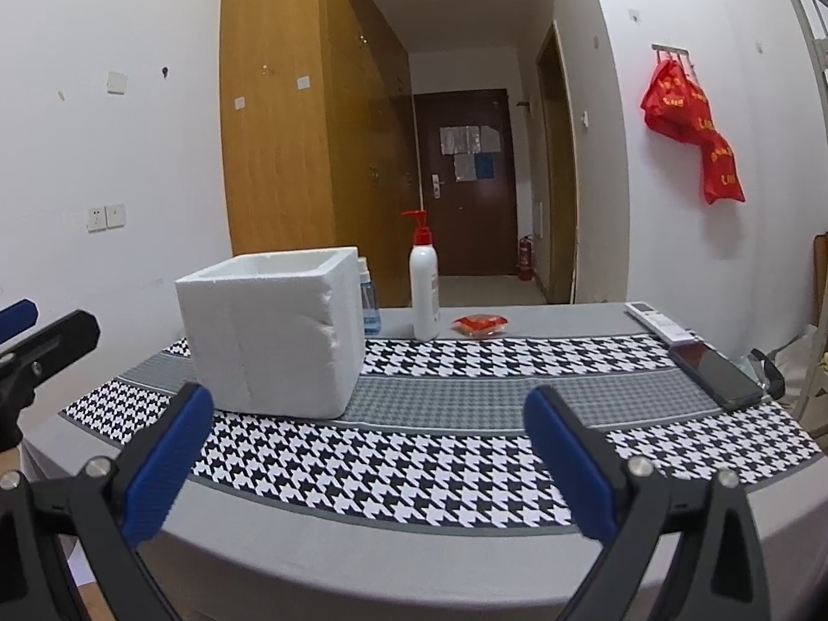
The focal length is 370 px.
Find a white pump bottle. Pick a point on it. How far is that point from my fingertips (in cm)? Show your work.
Where the fingertips would meet: at (371, 382), depth: about 12.9 cm
White pump bottle: at (424, 291), depth: about 55.6 cm
Ahead = object depth - fingertip depth = 55.6 - 12.9 = 42.7 cm
Right of the fingertips: about 8.4 cm
Down from the fingertips: about -1.8 cm
Total distance = sqrt(ahead^2 + right^2 + down^2) = sqrt(42.7^2 + 8.4^2 + (-1.8)^2) = 43.6 cm
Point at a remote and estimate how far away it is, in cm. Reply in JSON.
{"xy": [658, 322], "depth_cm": 46.1}
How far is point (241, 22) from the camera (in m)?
1.539
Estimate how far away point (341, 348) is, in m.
0.385
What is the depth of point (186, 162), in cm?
149.9
